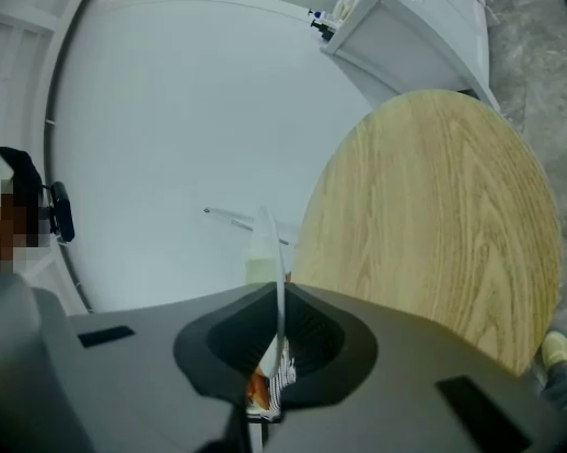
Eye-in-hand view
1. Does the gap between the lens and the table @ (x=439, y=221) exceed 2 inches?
yes
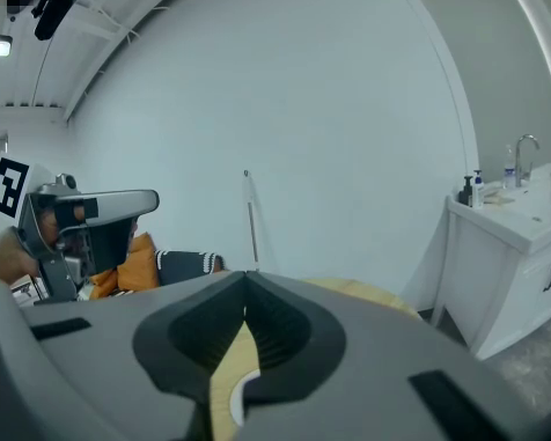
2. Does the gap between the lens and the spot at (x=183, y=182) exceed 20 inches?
yes
